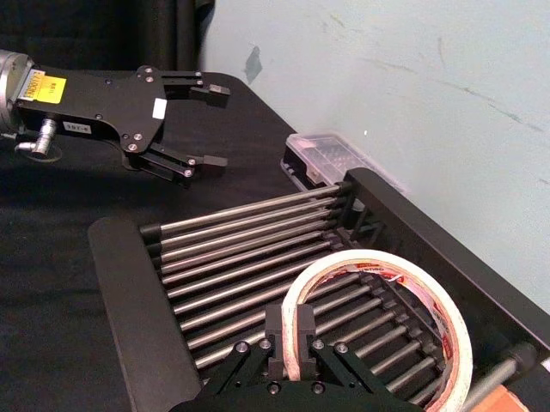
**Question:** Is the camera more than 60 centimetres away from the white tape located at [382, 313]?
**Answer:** no

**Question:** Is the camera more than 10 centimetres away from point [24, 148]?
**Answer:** yes

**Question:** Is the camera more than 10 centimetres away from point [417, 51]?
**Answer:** yes

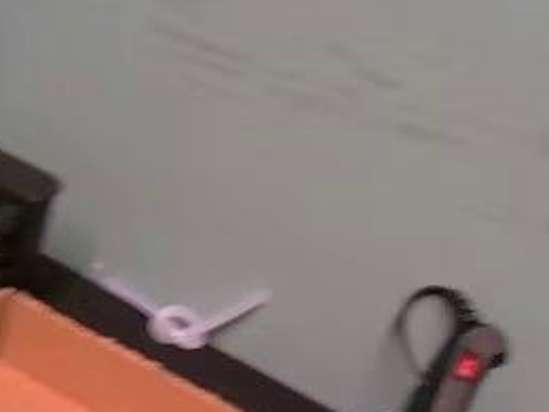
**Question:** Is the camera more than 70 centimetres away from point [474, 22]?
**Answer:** no

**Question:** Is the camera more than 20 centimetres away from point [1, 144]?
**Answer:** yes

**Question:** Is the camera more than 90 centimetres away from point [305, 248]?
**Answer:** no

